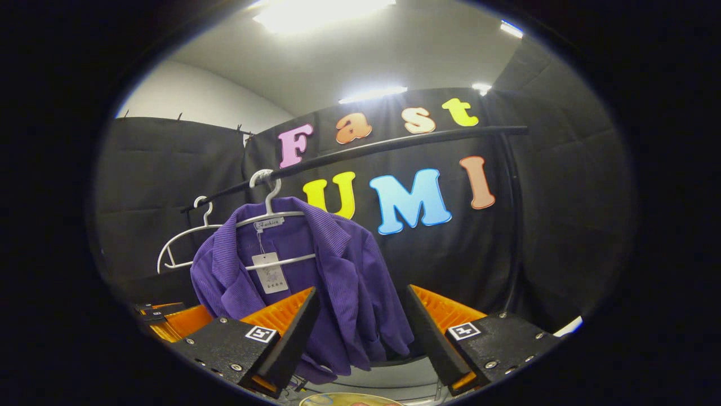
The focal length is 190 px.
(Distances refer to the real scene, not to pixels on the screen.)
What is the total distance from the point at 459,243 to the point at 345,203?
660mm

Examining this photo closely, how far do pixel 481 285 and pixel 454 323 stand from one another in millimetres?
1064

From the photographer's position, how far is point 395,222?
897mm

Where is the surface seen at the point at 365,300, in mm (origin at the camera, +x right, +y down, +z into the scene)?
(8, 221, 332)

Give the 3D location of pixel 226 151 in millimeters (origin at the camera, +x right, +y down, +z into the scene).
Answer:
(-1076, -501, 1084)

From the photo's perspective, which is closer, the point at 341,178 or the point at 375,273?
the point at 375,273

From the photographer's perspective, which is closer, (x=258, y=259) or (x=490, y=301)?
(x=258, y=259)

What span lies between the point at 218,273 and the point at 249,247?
8.5cm

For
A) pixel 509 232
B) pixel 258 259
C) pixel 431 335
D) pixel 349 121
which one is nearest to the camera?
pixel 431 335

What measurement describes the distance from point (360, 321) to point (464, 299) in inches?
33.11

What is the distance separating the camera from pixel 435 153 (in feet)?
2.908

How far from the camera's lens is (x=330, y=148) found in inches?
41.97

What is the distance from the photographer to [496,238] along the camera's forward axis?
77.5 cm

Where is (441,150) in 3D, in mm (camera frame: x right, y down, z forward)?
(440, -355, 879)

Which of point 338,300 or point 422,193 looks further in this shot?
point 422,193

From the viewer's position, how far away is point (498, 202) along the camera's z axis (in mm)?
778

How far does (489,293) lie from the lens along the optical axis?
2.605ft

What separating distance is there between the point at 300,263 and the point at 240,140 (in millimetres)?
1511

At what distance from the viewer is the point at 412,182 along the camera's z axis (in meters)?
0.903

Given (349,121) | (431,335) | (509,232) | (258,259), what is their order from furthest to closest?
(349,121) → (509,232) → (258,259) → (431,335)

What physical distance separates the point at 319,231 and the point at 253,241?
4.98 inches

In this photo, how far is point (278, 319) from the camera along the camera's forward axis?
0.289 ft

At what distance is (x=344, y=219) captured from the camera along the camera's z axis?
0.375 m
